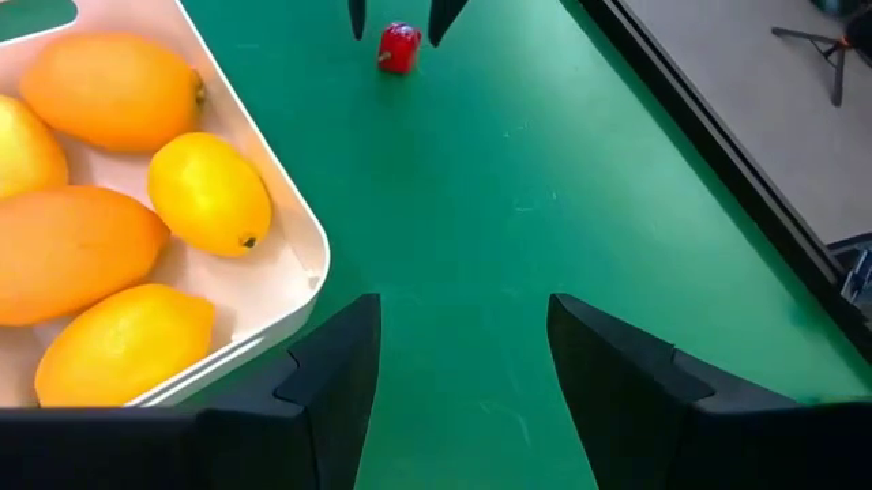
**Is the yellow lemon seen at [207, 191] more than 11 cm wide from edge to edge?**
nope

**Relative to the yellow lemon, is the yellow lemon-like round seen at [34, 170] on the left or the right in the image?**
left

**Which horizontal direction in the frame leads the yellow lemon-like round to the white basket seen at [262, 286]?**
right

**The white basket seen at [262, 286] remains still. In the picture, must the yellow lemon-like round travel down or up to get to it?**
down

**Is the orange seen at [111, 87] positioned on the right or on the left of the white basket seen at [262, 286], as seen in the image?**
left

